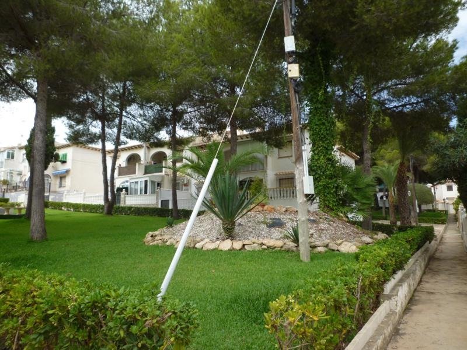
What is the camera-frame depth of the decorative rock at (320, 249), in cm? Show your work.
Edges: (313, 249), (327, 249)
Physical size across the view ≈ 35.5 cm
Size in the image = 327 - 313 = 14 px
Focal length ≈ 330 px
Depth = focal length * physical size / size in the image = 330 * 35.5 / 14 = 836.8 cm
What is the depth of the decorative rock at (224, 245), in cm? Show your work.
Edges: (218, 245), (232, 244)
Physical size across the view ≈ 34.3 cm
Size in the image = sqrt((232 - 218)^2 + (245 - 244)^2) = 14 px
Depth = focal length * physical size / size in the image = 330 * 34.3 / 14 = 808.5 cm
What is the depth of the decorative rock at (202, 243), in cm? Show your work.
Edges: (195, 248), (209, 239)
Physical size across the view ≈ 42.1 cm
Size in the image = sqrt((209 - 195)^2 + (248 - 239)^2) = 17 px
Depth = focal length * physical size / size in the image = 330 * 42.1 / 17 = 817.2 cm
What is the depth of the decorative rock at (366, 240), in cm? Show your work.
Edges: (360, 239), (374, 241)
Physical size across the view ≈ 37.2 cm
Size in the image = sqrt((374 - 360)^2 + (241 - 239)^2) = 14 px
Depth = focal length * physical size / size in the image = 330 * 37.2 / 14 = 876.9 cm
